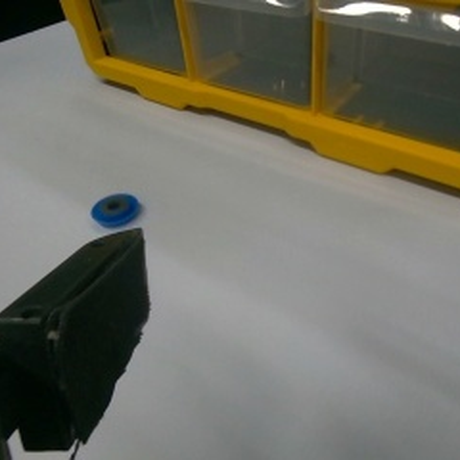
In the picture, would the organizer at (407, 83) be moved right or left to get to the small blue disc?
Left
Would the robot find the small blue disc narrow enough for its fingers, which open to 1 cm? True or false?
False
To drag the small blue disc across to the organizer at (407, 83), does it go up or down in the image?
Up
